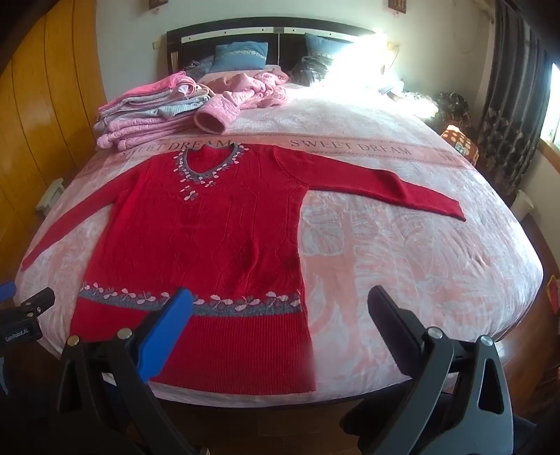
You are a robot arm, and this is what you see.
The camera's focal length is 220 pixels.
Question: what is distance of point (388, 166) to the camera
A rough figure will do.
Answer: It's roughly 52 centimetres from the lens.

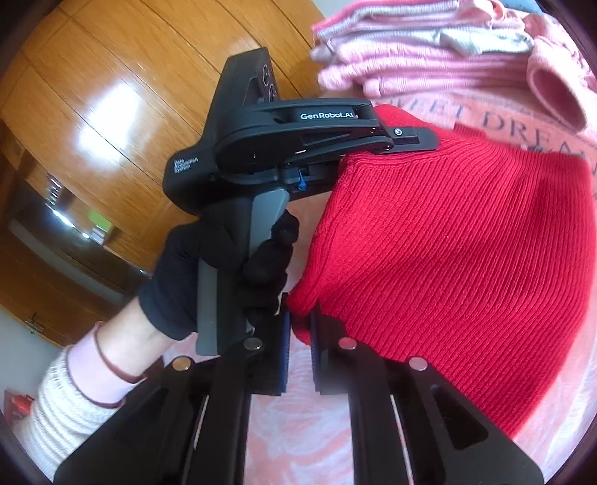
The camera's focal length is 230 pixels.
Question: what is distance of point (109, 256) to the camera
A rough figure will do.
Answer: It's roughly 219 centimetres from the lens.

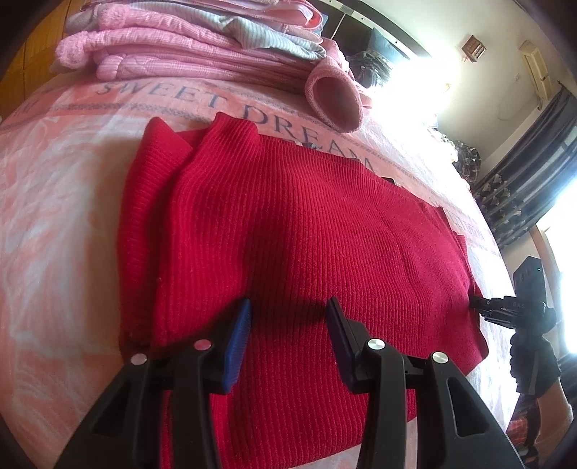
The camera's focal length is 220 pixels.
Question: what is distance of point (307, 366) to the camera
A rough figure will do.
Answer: It's roughly 11 centimetres from the lens.

